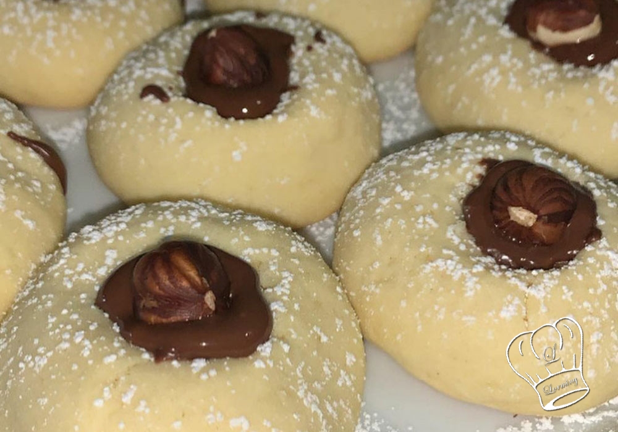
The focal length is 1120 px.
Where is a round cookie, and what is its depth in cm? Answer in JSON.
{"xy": [231, 148], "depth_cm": 18.9}
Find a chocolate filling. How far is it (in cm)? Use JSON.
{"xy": [193, 333], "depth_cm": 15.8}
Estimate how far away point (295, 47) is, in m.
0.20
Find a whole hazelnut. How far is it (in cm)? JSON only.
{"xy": [178, 283], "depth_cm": 15.8}
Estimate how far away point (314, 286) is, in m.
0.18
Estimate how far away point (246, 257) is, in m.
0.17
